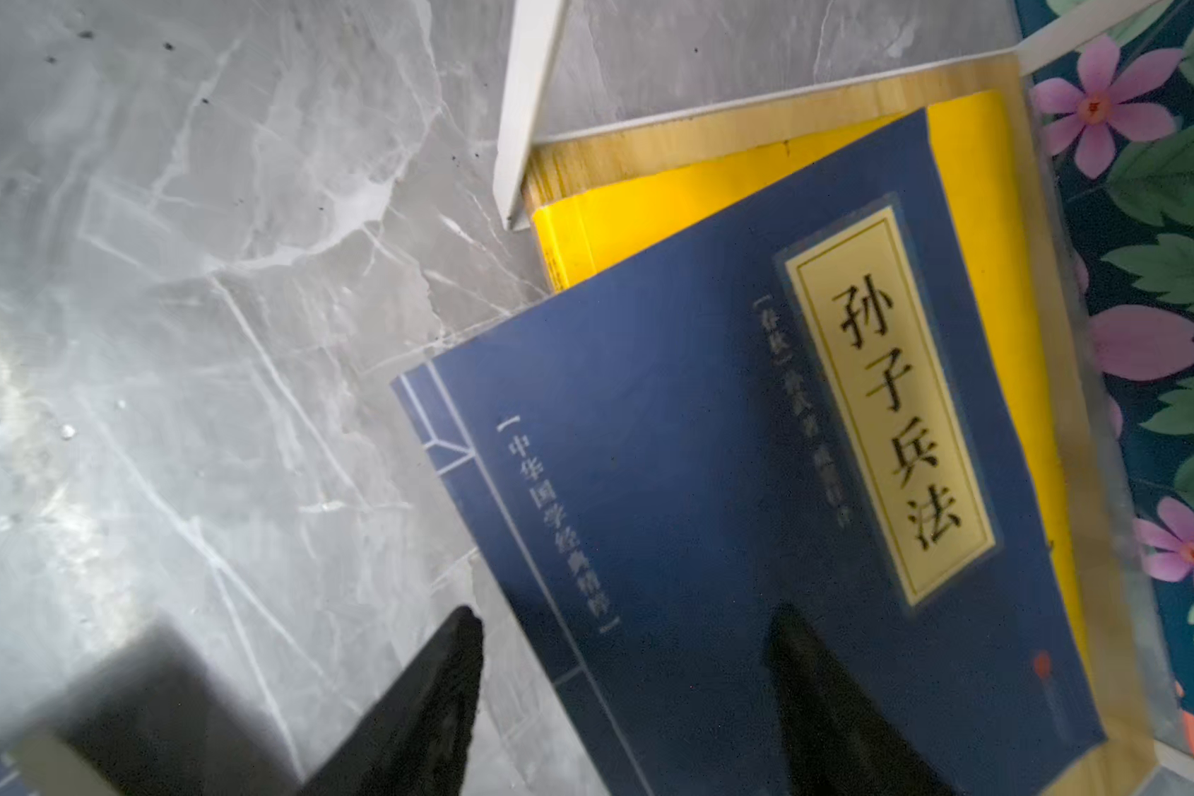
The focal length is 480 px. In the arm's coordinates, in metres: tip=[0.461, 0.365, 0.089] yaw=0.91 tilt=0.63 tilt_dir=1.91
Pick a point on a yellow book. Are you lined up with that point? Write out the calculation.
Yellow book: pixel (682, 196)
Spot straight below the gripper: (612, 631)
Offset right in the picture: about 0.022 m
Offset up in the picture: about 0.091 m
Picture right, in the arm's axes = (cos(yaw), sin(yaw)) = (cos(0.91), sin(0.91)) = (0.614, 0.790)
Picture up, in the arm's axes = (-sin(yaw), cos(yaw)) = (-0.790, 0.614)
Move = offset right * picture right + offset up * picture up = 0.022 * (0.614, 0.790) + 0.091 * (-0.790, 0.614) = (-0.058, 0.073) m
Target = tip + move = (0.461, 0.365) + (-0.058, 0.073) = (0.403, 0.438) m
Length of the move = sqrt((-0.058)^2 + 0.073^2) = 0.093 m
Lined up (within 0.02 m)? 0.093 >= 0.02, so no
